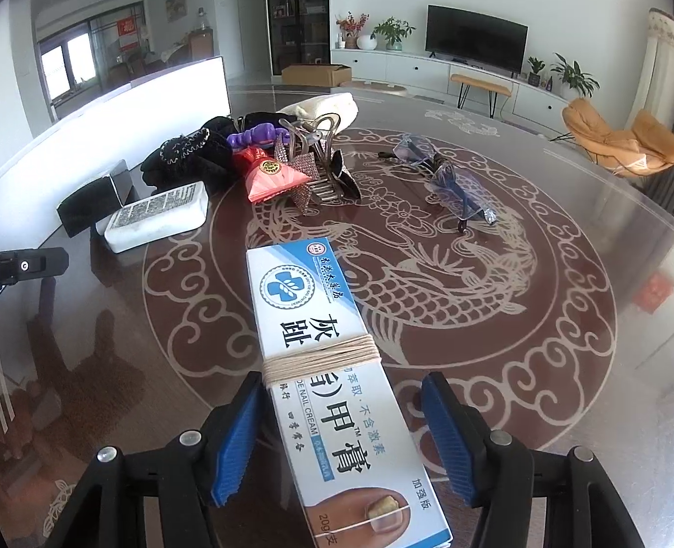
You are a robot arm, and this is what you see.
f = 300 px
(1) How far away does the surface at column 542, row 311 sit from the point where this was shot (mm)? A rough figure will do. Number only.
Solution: 145
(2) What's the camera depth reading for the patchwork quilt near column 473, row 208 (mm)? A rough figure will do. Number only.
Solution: Patchwork quilt not found
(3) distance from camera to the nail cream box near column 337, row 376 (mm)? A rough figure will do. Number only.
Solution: 99
